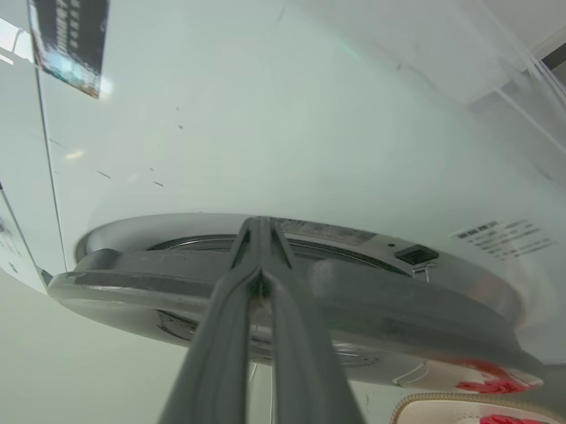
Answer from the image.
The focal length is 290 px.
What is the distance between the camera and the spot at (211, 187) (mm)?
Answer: 150
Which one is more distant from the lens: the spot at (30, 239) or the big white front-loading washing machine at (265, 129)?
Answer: spot at (30, 239)
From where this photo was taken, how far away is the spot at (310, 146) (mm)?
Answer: 125
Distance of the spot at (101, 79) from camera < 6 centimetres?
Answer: no
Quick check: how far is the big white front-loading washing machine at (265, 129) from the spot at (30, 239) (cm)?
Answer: 26.4
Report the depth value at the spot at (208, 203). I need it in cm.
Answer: 16.2
